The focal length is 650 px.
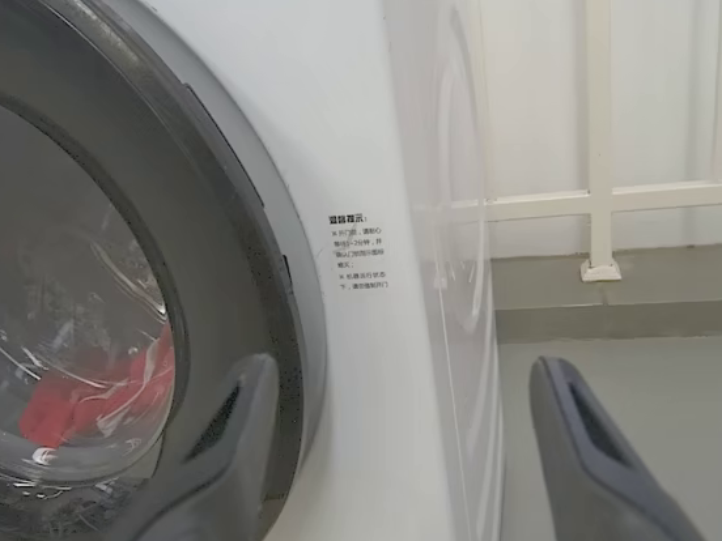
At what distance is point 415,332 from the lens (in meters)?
0.387

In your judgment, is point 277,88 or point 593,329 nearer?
point 277,88

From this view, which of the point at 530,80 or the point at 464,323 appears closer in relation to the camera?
the point at 464,323

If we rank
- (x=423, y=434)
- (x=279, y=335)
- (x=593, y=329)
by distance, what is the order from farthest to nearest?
(x=593, y=329) → (x=423, y=434) → (x=279, y=335)

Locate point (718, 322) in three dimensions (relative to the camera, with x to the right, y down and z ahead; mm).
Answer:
(654, 94, 1141)

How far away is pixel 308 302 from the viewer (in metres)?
0.372

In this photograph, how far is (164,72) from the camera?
32.2 cm

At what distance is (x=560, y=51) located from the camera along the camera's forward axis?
1.245m

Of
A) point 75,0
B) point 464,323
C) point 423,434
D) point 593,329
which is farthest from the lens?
point 593,329

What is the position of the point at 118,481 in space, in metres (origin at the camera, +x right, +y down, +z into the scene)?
(-0.186, 0.162, 0.485)

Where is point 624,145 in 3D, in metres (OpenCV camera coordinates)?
(0.525, -0.248, 1.280)

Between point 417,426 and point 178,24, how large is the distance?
274mm

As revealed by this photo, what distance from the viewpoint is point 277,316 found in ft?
1.149

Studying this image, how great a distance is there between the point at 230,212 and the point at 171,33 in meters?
0.107

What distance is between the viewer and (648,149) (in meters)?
1.269

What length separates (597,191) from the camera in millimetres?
1274

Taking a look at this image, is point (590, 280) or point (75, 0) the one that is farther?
point (590, 280)

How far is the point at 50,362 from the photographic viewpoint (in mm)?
572

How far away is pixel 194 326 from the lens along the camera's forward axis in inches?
15.01

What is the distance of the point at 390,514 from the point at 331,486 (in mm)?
47

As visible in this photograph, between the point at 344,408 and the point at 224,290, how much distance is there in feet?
0.396

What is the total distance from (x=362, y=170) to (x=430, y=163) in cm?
7.1

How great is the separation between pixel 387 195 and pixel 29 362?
1.304ft
